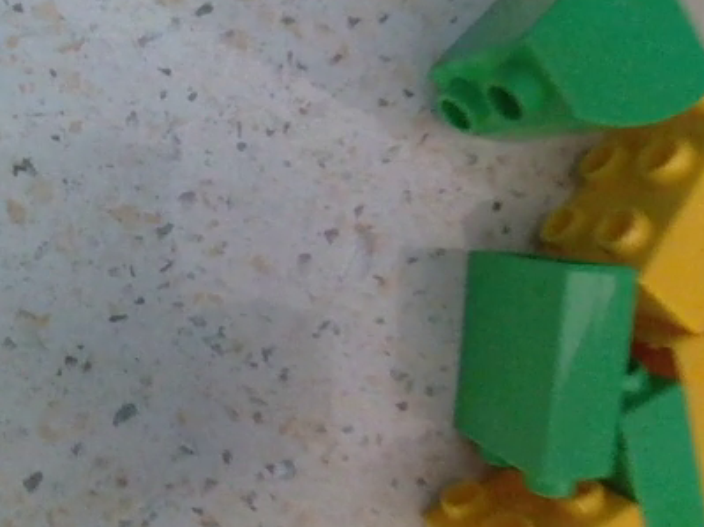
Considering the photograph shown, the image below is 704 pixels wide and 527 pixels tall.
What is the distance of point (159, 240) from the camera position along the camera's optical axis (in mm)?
119

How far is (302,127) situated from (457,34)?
3.7 centimetres

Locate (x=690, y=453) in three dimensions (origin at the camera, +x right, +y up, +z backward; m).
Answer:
(0.065, -0.036, -0.127)

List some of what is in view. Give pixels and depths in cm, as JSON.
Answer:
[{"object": "long yellow brick", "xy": [687, 185], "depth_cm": 12.2}, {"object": "sloped green brick", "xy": [581, 53], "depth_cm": 11.0}]

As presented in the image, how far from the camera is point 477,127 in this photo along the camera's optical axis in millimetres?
128

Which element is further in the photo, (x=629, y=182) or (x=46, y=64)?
(x=629, y=182)

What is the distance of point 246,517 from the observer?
0.422 feet

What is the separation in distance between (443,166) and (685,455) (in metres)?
0.072

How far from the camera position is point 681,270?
0.122 meters

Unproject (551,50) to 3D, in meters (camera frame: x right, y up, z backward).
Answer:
(0.031, 0.032, -0.108)

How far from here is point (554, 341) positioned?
115 millimetres

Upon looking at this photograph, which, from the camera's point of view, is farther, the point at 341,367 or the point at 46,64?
the point at 341,367

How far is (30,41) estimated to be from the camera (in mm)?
110

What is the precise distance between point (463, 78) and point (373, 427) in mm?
69

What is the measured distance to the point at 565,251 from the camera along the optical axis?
0.136m

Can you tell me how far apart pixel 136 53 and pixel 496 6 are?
0.067 meters

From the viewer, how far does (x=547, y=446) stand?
11.5cm
